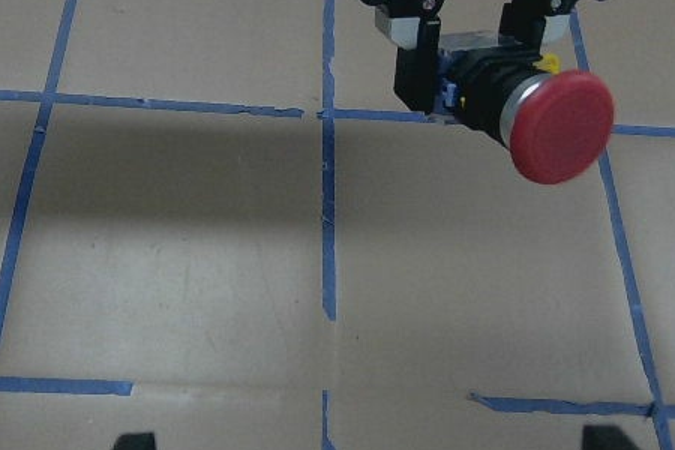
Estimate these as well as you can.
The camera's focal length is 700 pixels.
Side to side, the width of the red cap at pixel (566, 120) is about 5 cm.
